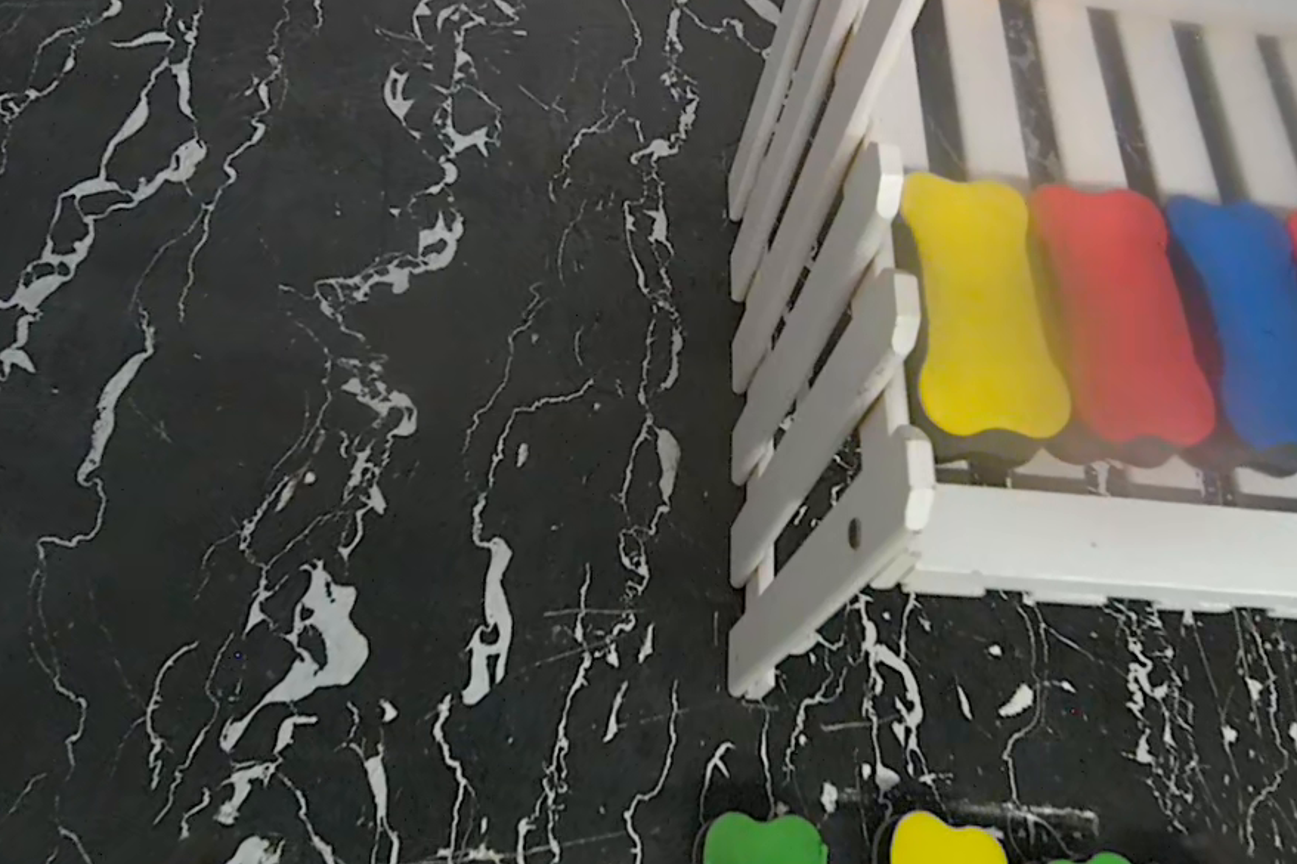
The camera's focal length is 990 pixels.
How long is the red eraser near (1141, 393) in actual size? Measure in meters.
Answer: 0.067m
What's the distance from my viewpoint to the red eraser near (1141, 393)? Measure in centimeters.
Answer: 23.9cm
